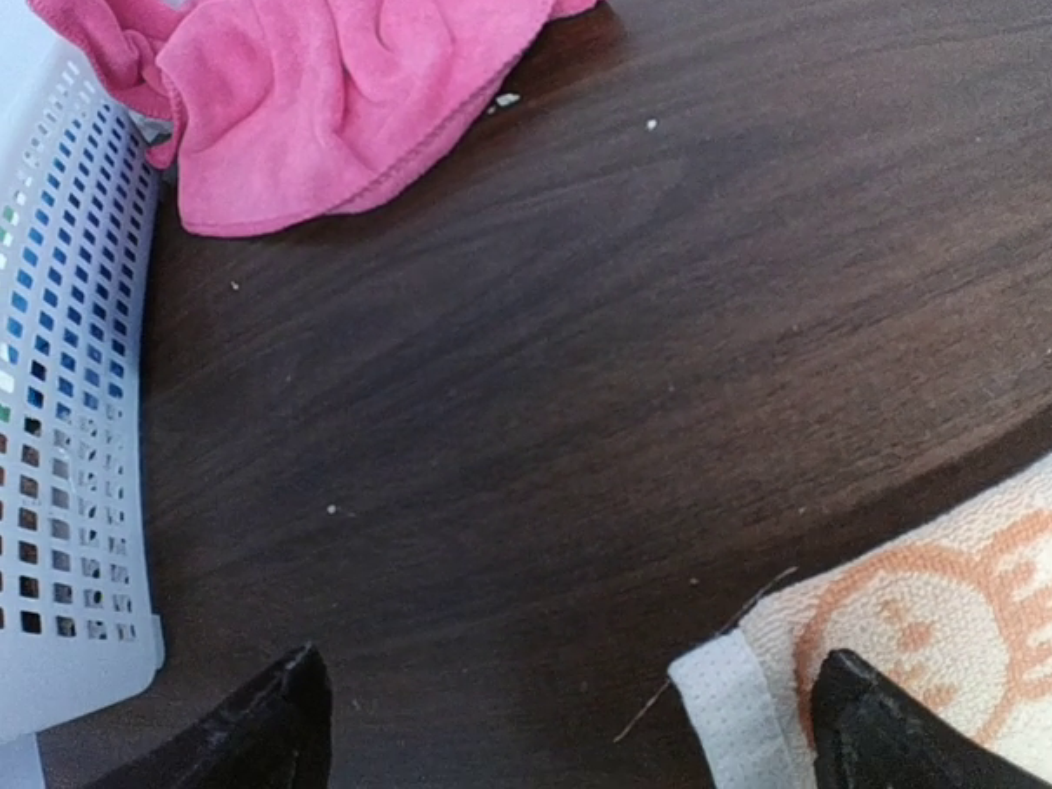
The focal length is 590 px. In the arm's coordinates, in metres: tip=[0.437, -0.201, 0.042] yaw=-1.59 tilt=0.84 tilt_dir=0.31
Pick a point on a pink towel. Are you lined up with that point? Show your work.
Pink towel: pixel (319, 80)
Where the gripper would land if it went straight down: (614, 673)
Error right in the picture ≈ -0.102 m
Error up in the picture ≈ 0.193 m
Picture right, in the arm's axes = (cos(yaw), sin(yaw)) = (cos(-1.59), sin(-1.59)) = (-0.019, -1.000)
Picture up, in the arm's axes = (-sin(yaw), cos(yaw)) = (1.000, -0.019)
Move = error right · picture right + error up · picture up = -0.102 · (-0.019, -1.000) + 0.193 · (1.000, -0.019) = (0.195, 0.098) m
Target = tip + move = (0.437, -0.201) + (0.195, 0.098) = (0.632, -0.103) m
Distance to move = √(0.195² + 0.098²) = 0.218 m
Lined up (within 0.02 m)? 0.218 ≥ 0.02, so no
